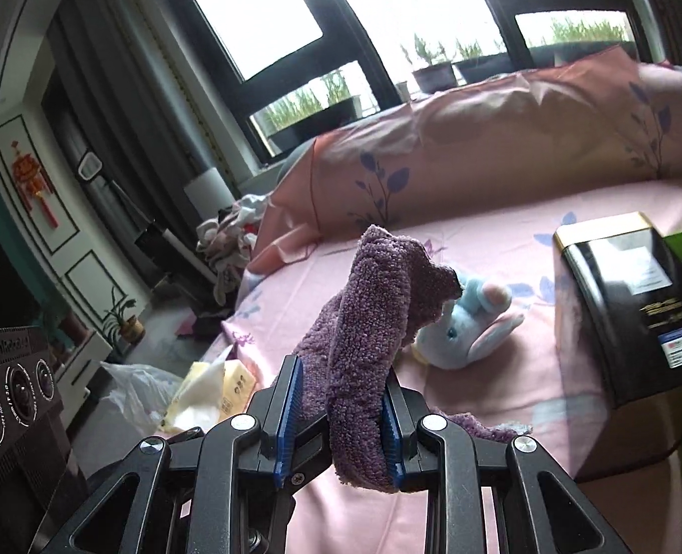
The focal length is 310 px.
Operator: Tell me the distance from the viewpoint to the point at [330, 444]. Report lengths in centimetres.
Robot: 9.2 centimetres.
Operator: Estimate, in the real 3D scene, the distance from the point at [330, 444] to the point at [420, 162]. Report lengths in centimetres.
Robot: 54.4 centimetres.
Operator: At what distance from the camera does the point at [319, 241] appear in centimetres?
Robot: 66.7 centimetres.
Operator: quick check: the point at [420, 162] or the point at [184, 81] closer to cam?
Robot: The point at [420, 162].
Operator: Need to know if the point at [264, 173] is further from the camera than the point at [373, 418]. (Y/N)
Robot: Y.
Operator: Depth to the point at [275, 275], please. Report lengths in centimetres.
Robot: 62.1 centimetres.
